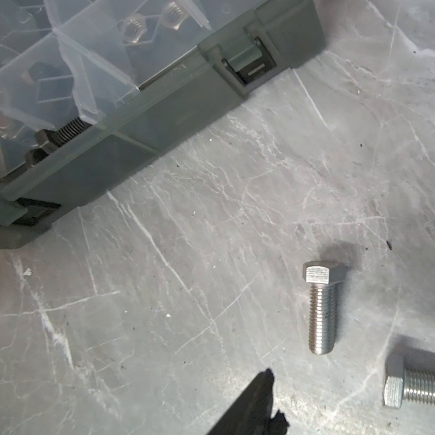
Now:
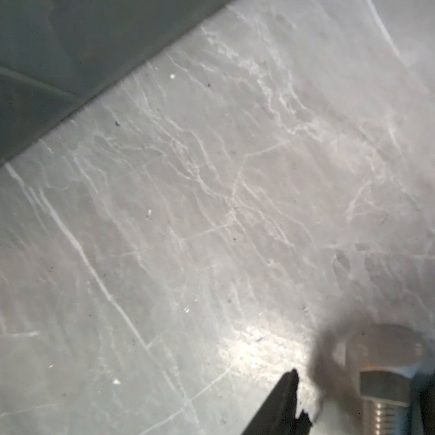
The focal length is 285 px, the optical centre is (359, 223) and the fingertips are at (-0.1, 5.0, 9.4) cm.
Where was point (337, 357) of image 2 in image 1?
[298, 281]
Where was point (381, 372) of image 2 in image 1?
[316, 268]
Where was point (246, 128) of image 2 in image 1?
[250, 164]
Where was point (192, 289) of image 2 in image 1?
[218, 253]
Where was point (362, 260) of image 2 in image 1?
[311, 228]
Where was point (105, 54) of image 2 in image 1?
[178, 130]
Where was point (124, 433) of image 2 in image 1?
[171, 347]
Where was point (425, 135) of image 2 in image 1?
[340, 163]
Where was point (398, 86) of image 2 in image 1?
[326, 140]
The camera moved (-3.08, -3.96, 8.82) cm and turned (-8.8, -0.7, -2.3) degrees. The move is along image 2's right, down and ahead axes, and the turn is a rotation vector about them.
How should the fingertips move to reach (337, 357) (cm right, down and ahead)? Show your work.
Same point in image 1: (298, 281)
Lens distortion: small
Corrected for the turn = (298, 281) rotated by (8.8, 0.7, 2.3) degrees = (301, 234)
Disparity in y = 234 - 357 = -123 px
Pixels from centre = 234 - 223 = 11 px
Depth = (focal length · move down - pixels from centre · move ahead) / disparity = (285 · (-3.96) - 11 · 8.82) / (-123) = (-1128.6 - 97.02) / (-123) = -1225.62 / (-123) = 10.0 cm
Right of the camera ≈ -0.8 cm
Down from the camera ≈ 4.4 cm
Offset = (right, down, depth) - fingertips = (-0.8, 4.4, 10.0) - (-0.1, 5.0, 9.4) = (-0.7, -0.6, 0.6) cm
If I closed now, would that point be between the fingertips? maybe
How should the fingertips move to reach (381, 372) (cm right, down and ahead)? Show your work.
Same point in image 1: (316, 268)
Lens distortion: small
Corrected for the turn = (316, 268) rotated by (8.8, 0.7, 2.3) degrees = (319, 222)
Disparity in y = 222 - 372 = -150 px
Pixels from centre = 222 - 223 = -1 px
Depth = (focal length · move down - pixels from centre · move ahead) / disparity = (285 · (-3.96) - (-1) · 8.82) / (-150) = (-1128.6 - (-8.82)) / (-150) = -1119.78 / (-150) = 7.5 cm
Right of the camera ≈ 0.6 cm
Down from the camera ≈ 3.7 cm
Offset = (right, down, depth) - fingertips = (0.6, 3.7, 7.5) - (-0.1, 5.0, 9.4) = (0.7, -1.3, -1.9) cm
If I closed now, would that point be between the fingertips? no
